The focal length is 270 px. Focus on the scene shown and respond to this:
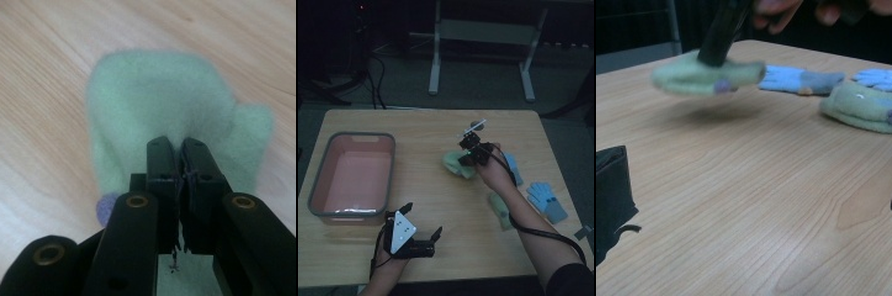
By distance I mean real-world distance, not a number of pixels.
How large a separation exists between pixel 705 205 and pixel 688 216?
14 millimetres

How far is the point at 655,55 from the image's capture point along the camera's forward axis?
163.0 centimetres

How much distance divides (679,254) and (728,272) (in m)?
0.032

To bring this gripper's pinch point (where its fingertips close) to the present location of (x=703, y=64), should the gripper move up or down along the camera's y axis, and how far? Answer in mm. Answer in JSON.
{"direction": "up", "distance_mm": 88}

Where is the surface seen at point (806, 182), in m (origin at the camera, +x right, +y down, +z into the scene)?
(0.049, 0.027, 0.212)

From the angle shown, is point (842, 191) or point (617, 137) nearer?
point (842, 191)

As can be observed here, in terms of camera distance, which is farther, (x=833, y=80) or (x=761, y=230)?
(x=833, y=80)

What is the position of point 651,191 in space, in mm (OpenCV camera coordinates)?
(-72, 34, 205)

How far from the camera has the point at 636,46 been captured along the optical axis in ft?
5.471

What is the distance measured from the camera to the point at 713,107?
336mm

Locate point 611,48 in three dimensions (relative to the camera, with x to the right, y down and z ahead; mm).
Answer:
(-809, -605, 1602)

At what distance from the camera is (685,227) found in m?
0.175

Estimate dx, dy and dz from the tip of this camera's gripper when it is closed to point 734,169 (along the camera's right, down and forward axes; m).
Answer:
(-0.014, 0.011, 0.113)

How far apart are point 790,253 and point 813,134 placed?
144 mm

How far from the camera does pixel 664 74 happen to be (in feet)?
0.848

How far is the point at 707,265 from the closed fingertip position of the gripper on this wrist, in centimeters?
7.6

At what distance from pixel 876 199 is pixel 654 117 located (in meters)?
0.246

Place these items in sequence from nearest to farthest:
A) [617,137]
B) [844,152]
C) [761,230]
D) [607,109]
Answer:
[761,230] < [844,152] < [617,137] < [607,109]

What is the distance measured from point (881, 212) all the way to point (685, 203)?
0.137m

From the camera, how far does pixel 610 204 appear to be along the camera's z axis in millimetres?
77

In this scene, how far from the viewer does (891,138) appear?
0.263 m

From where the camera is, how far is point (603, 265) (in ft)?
0.499

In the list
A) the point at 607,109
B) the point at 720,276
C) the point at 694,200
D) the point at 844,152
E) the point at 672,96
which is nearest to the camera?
the point at 720,276

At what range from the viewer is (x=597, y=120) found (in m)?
0.316

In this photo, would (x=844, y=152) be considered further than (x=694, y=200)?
Yes

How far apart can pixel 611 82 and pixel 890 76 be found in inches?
16.98

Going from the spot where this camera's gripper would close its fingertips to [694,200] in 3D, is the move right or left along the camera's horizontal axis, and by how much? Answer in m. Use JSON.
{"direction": "left", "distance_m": 0.043}
